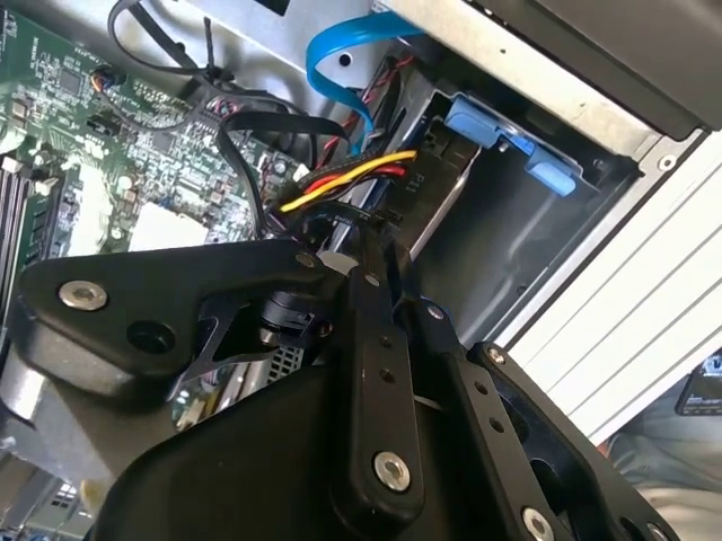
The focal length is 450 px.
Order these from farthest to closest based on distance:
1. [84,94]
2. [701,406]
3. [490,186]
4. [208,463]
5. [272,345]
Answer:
1. [701,406]
2. [84,94]
3. [490,186]
4. [272,345]
5. [208,463]

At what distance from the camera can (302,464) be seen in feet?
0.22

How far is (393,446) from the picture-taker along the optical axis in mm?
67

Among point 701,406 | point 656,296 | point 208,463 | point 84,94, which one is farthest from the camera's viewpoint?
point 701,406

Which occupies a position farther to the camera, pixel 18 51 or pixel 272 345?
pixel 18 51

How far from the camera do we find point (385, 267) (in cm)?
12.8

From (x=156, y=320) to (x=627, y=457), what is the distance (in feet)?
2.91

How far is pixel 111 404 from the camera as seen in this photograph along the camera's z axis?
6.6 centimetres

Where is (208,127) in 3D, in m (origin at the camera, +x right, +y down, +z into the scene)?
(-0.094, -0.088, 0.274)

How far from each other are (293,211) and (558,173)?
87mm

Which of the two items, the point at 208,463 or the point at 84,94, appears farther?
the point at 84,94

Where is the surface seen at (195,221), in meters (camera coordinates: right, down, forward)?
(-0.113, -0.033, 0.307)

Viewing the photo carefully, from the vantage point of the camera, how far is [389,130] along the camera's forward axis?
182mm

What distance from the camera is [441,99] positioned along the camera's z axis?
0.14m

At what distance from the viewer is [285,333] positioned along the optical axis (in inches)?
4.27

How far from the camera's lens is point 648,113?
125mm

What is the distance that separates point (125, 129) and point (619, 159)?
271mm

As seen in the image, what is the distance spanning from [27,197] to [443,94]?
10.71 inches

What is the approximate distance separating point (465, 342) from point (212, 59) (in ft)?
0.68

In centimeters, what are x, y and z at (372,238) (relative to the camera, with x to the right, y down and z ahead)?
(0.4, -1.0, 14.3)

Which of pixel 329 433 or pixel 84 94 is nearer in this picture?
pixel 329 433

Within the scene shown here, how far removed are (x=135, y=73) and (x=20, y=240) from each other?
0.13m

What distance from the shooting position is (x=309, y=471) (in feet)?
0.22
